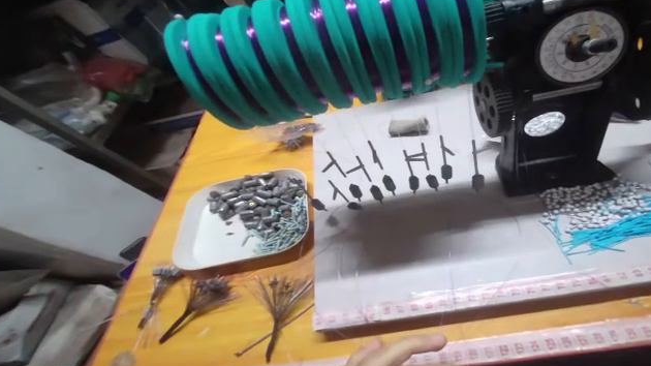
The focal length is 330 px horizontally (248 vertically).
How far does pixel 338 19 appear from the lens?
161 millimetres

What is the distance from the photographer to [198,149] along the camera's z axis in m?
0.511

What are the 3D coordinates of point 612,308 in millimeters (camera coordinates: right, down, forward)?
(192, 112, 186)

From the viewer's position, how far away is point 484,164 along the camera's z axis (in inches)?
11.55

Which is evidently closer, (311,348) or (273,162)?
(311,348)

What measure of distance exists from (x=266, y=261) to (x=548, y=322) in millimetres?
238

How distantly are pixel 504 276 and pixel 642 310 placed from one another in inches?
3.56

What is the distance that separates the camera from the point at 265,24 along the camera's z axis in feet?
0.547

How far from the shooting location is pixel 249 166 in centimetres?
44.2

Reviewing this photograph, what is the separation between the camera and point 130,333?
0.311 meters

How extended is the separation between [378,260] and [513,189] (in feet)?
0.459

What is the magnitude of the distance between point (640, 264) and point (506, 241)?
0.284 ft

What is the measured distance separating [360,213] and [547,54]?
0.207 m

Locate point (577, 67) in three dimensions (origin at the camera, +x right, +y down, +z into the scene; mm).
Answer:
(147, -90, 174)

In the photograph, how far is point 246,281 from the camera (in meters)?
0.310

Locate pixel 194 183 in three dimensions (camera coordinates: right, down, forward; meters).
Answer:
(-0.159, 0.003, 0.450)

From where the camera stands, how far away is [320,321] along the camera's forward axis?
0.236 metres

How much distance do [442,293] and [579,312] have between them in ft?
0.308

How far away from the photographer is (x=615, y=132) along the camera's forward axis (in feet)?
0.878
